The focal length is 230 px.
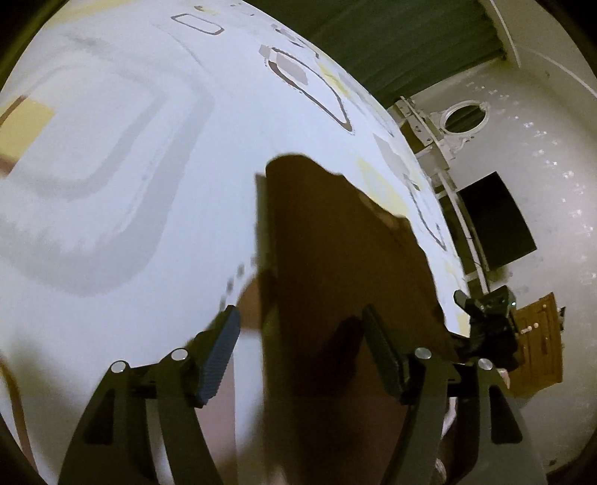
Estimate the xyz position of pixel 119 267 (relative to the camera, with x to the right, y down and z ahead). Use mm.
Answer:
(-83, 7, 81)

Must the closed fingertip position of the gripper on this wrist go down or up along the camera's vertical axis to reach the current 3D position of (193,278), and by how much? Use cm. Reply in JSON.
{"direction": "up", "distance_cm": 2.1}

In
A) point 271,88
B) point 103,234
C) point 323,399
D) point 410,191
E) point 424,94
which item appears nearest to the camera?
point 103,234

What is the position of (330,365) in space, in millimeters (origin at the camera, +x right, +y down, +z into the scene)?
(17, 65, 118)

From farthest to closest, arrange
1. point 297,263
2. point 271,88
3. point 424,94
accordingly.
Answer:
point 424,94 > point 271,88 > point 297,263

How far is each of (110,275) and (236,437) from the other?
0.096 m

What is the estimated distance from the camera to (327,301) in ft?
0.436

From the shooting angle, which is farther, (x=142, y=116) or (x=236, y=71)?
(x=236, y=71)

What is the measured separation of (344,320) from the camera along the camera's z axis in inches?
5.20

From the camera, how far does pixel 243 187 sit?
0.501ft

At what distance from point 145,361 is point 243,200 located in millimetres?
114

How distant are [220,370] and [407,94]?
327.6 centimetres

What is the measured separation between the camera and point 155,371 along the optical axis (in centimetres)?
6.0

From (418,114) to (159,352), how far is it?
3033mm

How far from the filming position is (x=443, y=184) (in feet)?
5.847

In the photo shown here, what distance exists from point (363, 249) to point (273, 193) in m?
0.080

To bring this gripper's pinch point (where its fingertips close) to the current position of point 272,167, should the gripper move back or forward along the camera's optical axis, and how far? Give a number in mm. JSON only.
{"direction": "forward", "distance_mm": 44}

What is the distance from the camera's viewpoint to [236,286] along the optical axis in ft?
0.394

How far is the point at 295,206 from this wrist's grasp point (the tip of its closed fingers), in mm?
69

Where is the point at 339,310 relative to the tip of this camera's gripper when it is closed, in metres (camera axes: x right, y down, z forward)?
(0.024, 0.001, 0.003)

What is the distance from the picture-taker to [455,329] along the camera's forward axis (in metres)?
0.416

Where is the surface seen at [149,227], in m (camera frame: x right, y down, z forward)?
(-0.077, -0.012, 0.098)

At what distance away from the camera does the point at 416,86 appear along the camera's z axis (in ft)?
6.841

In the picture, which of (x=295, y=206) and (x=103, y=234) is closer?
(x=103, y=234)

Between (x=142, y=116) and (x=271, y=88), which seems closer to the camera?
(x=142, y=116)

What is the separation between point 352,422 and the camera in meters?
0.104
